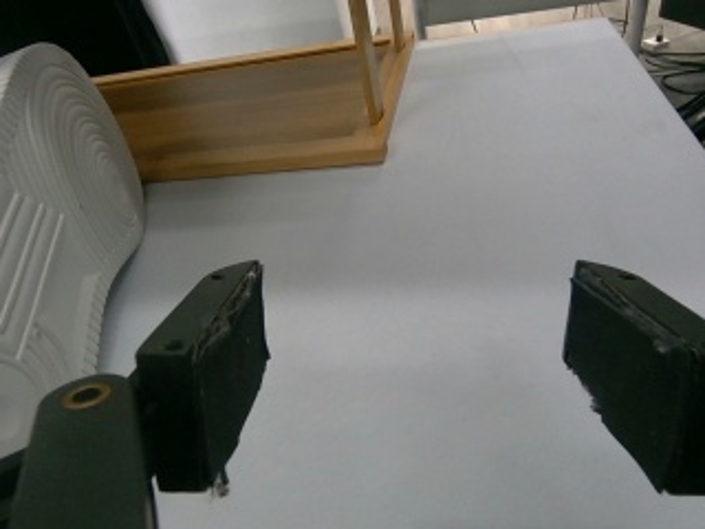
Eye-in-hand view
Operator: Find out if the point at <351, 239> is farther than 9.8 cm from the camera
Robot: yes
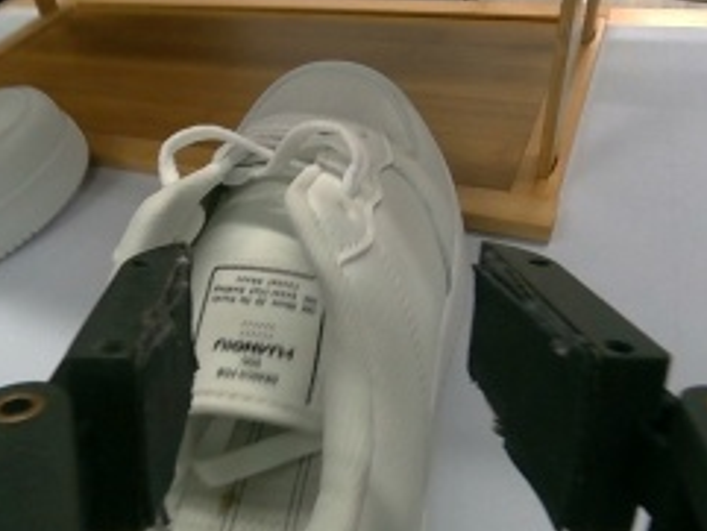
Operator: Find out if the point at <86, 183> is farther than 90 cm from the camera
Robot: no
